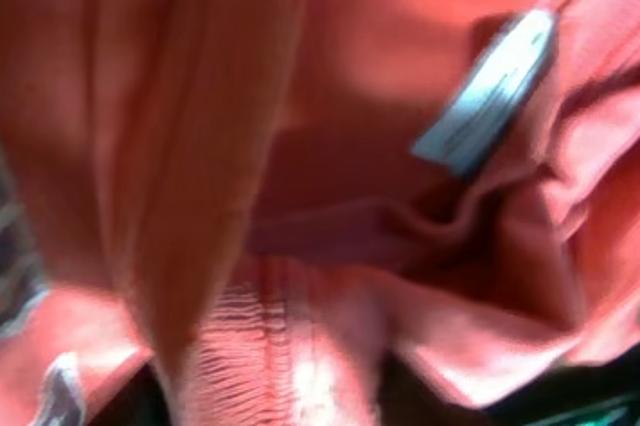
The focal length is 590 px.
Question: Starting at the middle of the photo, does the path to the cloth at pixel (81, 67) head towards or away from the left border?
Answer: Towards

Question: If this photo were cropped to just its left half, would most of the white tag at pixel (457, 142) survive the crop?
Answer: No

